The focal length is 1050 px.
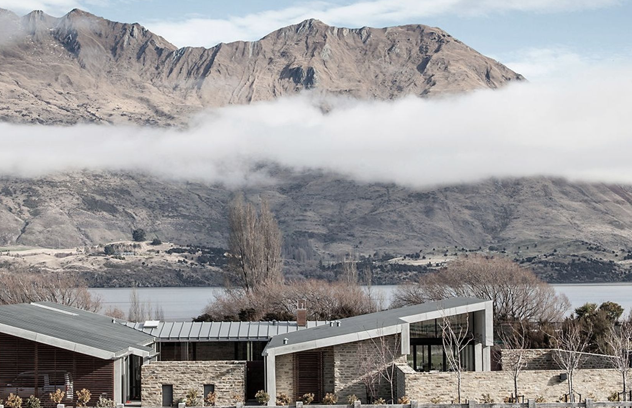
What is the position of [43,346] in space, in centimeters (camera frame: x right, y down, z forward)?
(-926, 486, 3537)

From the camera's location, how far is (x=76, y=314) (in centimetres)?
4860

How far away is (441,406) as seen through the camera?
2898 cm

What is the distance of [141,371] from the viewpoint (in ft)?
124

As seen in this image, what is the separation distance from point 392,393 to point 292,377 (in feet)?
14.1

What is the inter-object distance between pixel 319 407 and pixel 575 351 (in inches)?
630

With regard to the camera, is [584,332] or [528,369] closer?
[528,369]

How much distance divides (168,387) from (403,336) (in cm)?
918

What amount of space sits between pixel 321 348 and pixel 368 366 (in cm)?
191

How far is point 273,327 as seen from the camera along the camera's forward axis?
154ft

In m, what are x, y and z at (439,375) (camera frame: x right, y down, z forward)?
(4.02, 5.59, 34.60)

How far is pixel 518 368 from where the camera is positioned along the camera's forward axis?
35.8 m

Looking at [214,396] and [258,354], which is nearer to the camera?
[214,396]

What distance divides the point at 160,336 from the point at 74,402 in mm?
9653

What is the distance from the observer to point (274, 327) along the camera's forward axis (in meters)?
47.2

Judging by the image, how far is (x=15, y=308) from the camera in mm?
42836

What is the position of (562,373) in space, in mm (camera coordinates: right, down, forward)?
(8621, 5933, 37472)

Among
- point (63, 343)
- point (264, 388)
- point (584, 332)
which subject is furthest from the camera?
point (584, 332)

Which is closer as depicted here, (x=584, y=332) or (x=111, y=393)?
(x=111, y=393)

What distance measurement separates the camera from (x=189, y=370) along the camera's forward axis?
37.2 m

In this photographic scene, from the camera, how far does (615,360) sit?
134 feet

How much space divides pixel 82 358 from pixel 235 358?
1036cm

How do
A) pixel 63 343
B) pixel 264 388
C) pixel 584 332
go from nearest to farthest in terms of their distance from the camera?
pixel 63 343 < pixel 264 388 < pixel 584 332
